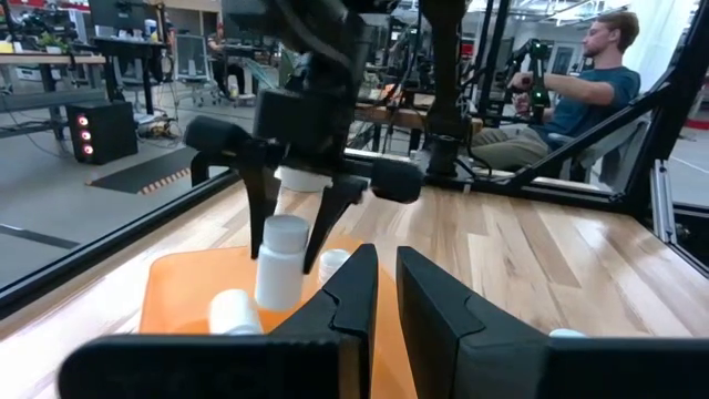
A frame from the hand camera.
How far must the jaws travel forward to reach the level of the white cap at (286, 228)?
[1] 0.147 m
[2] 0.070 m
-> 1
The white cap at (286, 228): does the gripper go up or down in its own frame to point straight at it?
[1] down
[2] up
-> 1
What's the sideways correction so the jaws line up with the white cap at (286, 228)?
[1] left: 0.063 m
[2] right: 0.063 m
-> 1
